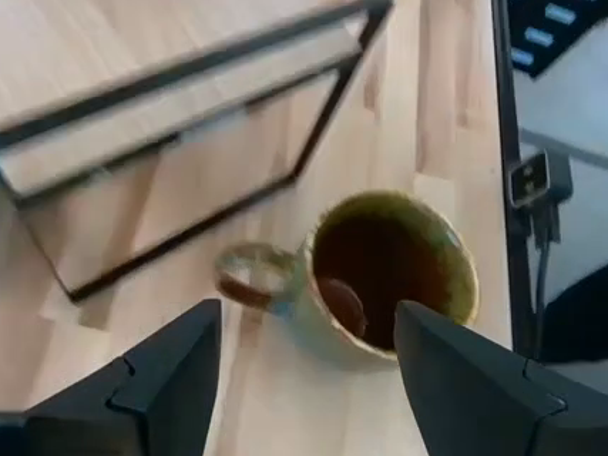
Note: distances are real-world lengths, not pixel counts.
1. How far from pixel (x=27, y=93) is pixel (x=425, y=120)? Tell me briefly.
It's about 37.2cm.
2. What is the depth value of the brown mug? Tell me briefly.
32.7cm or so.
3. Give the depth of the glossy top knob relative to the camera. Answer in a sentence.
I can't find the glossy top knob in this picture.
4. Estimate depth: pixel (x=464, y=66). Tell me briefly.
Around 53.1cm.
